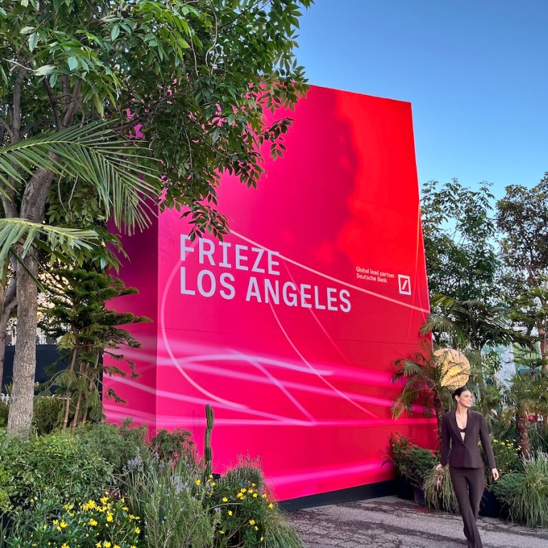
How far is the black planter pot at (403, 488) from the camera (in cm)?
825.0
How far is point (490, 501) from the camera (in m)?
7.055
